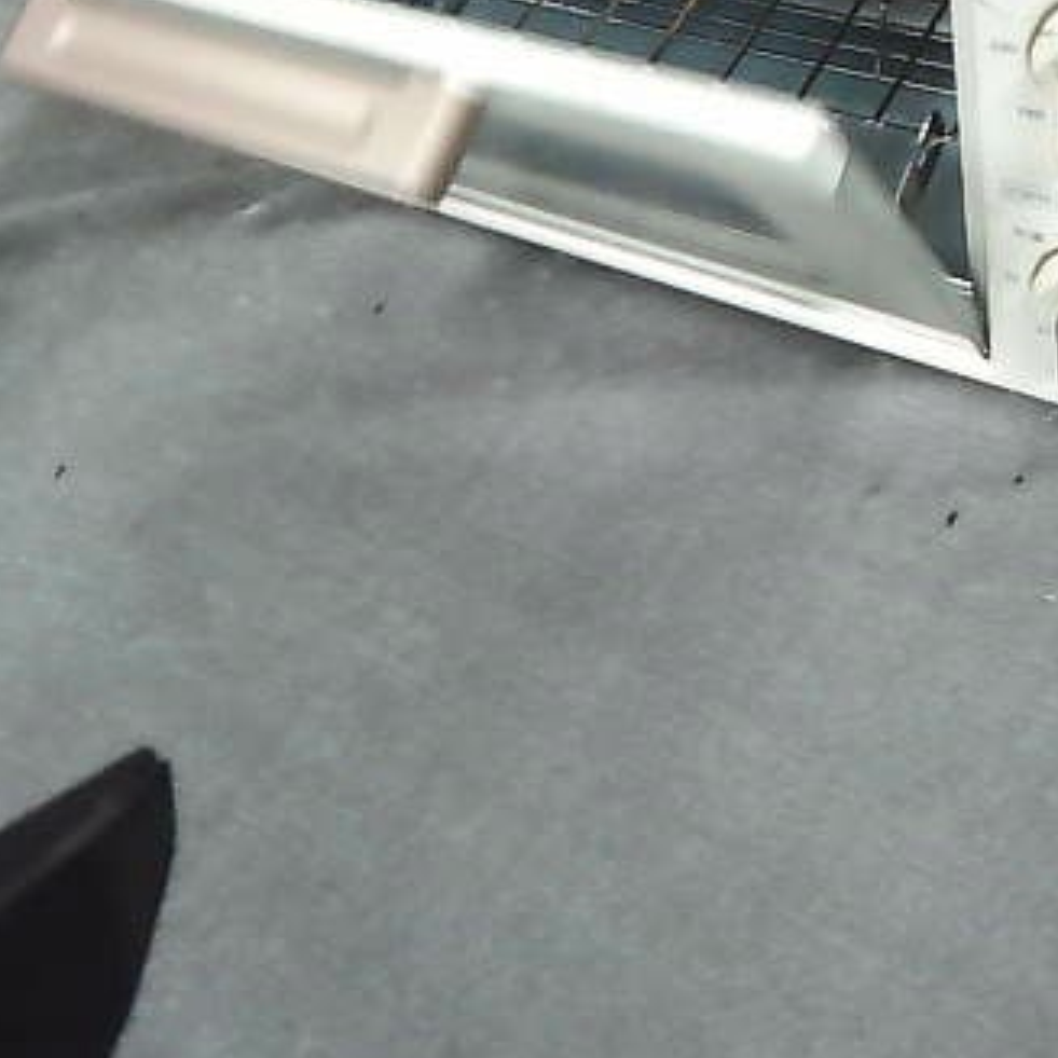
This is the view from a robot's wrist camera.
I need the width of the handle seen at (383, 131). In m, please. The width across the handle seen at (383, 131) works out to 0.027 metres.
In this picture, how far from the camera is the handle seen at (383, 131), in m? Relative to the camera, the handle seen at (383, 131) sits at a depth of 0.330 metres.
